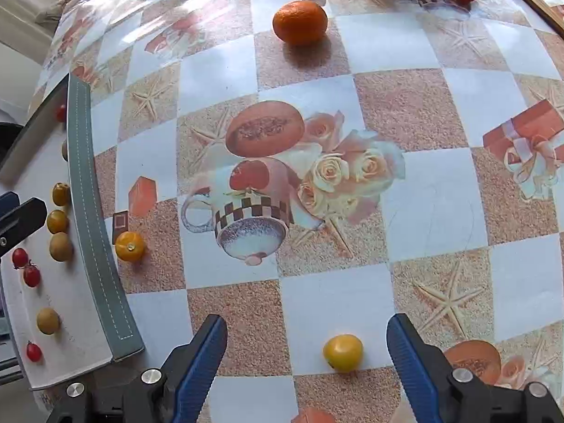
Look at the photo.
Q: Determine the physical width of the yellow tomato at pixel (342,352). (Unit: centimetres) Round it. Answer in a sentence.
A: In reality, the yellow tomato at pixel (342,352) is 2 centimetres wide.
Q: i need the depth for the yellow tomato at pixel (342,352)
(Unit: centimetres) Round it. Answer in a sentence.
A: The yellow tomato at pixel (342,352) has a depth from the camera of 15 centimetres.
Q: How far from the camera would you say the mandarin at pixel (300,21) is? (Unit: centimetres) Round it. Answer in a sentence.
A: The distance between the lens and the mandarin at pixel (300,21) is 14 centimetres.
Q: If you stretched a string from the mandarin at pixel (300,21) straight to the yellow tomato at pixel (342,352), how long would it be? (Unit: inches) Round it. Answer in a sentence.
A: The distance of the mandarin at pixel (300,21) from the yellow tomato at pixel (342,352) is about 8 inches.
